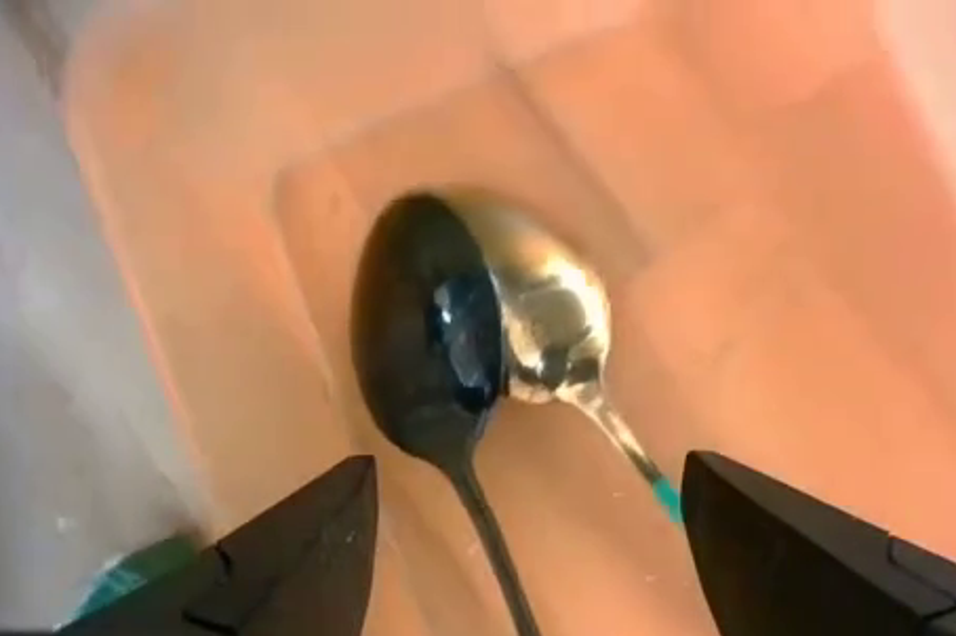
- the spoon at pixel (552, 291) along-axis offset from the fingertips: 7 centimeters.
